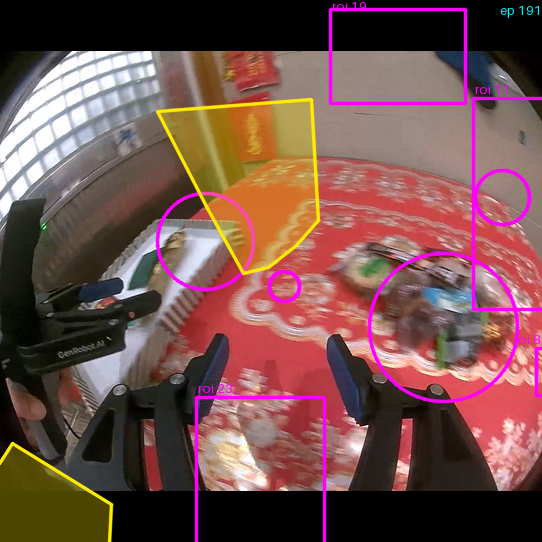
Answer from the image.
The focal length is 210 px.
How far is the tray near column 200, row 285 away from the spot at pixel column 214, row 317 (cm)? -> 4.7
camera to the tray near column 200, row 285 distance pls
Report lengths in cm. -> 25.2
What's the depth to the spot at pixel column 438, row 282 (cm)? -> 18.0
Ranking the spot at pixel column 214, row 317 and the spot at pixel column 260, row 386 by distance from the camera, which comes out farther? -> spot at pixel column 214, row 317
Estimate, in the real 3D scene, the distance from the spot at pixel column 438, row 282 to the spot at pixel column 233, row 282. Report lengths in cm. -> 25.5
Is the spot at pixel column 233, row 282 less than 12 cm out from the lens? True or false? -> false
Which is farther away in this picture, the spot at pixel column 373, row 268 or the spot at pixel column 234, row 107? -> spot at pixel column 234, row 107
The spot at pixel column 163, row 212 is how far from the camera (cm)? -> 56.1
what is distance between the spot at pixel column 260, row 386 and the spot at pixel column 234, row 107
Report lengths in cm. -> 83.4
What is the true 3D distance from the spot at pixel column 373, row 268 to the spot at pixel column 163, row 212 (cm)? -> 61.4
